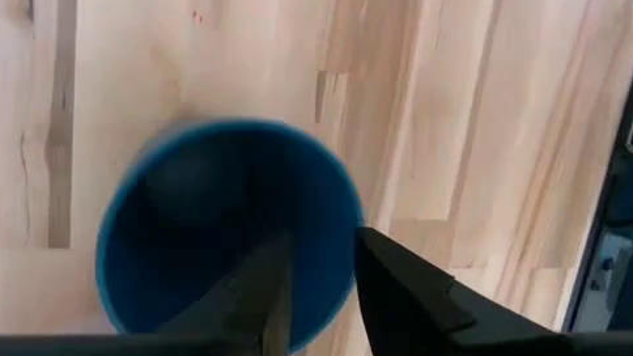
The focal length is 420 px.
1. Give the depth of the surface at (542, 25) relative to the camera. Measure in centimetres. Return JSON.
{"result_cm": 27.6}
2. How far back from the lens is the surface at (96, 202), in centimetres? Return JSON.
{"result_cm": 19.5}
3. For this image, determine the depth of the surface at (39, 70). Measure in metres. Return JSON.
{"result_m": 0.174}
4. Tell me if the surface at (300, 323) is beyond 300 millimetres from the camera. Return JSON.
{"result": false}
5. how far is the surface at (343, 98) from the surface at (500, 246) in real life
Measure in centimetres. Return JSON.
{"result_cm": 16.5}
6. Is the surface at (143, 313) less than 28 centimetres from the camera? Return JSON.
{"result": true}
